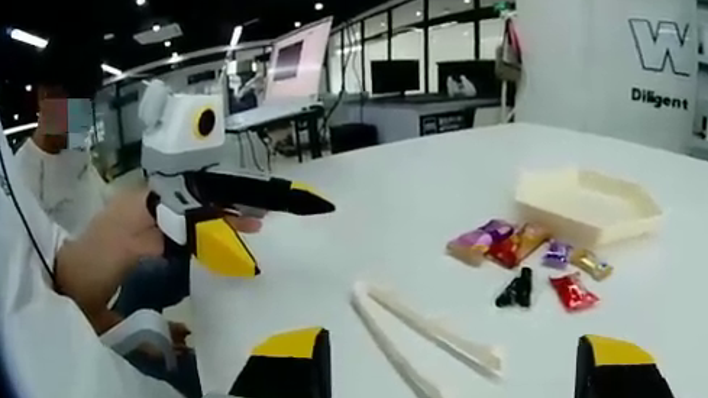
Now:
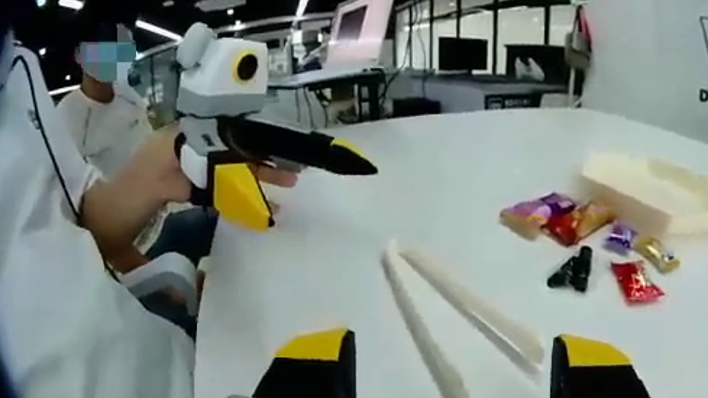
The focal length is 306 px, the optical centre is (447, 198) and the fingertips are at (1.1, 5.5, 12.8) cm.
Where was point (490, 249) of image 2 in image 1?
[440, 279]
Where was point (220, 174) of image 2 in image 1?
[201, 231]
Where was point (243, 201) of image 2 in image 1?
[229, 255]
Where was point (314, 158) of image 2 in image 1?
[276, 203]
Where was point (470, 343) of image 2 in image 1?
[439, 362]
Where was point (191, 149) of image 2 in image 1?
[168, 208]
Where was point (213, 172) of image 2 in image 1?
[194, 230]
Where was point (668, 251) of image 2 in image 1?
[601, 260]
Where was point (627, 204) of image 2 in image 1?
[561, 224]
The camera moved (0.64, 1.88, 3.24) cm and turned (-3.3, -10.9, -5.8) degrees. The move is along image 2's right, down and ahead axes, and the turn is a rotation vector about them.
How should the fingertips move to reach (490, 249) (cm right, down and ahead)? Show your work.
Same point in image 1: (440, 279)
Lens distortion: too large to triangulate
Depth ≈ 23.6 cm
Right of the camera = (x - centre x) * depth / focal length = (490 - 447) * 23.6 / 306 = 3.3 cm
Down from the camera = (y - centre y) * depth / focal length = (249 - 198) * 23.6 / 306 = 3.9 cm
From the fingertips = (right, down, depth) - fingertips = (3.3, 3.9, 23.6) - (1.1, 5.5, 12.8) = (2.2, -1.6, 10.8) cm
Between the fingers? no
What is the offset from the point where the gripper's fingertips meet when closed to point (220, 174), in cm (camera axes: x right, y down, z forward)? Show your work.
Same point in image 1: (201, 231)
Lens distortion: too large to triangulate
Depth ≈ 15.6 cm
Right of the camera ≈ -14.5 cm
Down from the camera ≈ -1.6 cm
From the fingertips = (right, down, depth) - fingertips = (-14.5, -1.6, 15.6) - (1.1, 5.5, 12.8) = (-15.6, -7.1, 2.8) cm
Between the fingers? no
